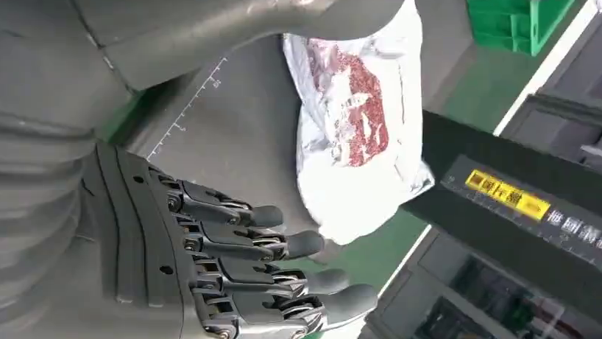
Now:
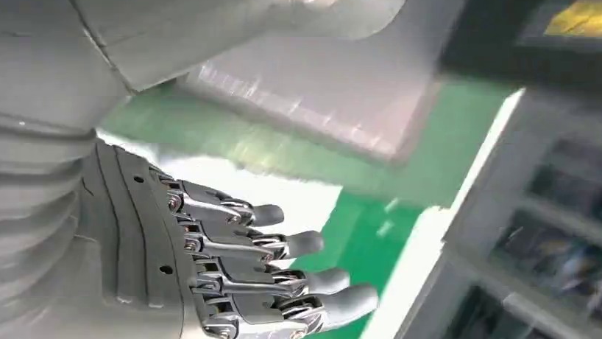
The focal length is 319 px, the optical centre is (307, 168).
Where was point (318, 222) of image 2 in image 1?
hidden
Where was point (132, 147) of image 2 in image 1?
hidden
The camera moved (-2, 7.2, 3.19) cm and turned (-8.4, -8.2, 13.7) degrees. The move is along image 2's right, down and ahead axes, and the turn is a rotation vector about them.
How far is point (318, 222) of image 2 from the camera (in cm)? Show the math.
Same point in image 1: hidden, so can't triangulate
Depth ≈ 51.6 cm
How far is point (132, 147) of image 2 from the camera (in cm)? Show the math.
Same point in image 1: hidden, so can't triangulate
Depth ≈ 28.4 cm
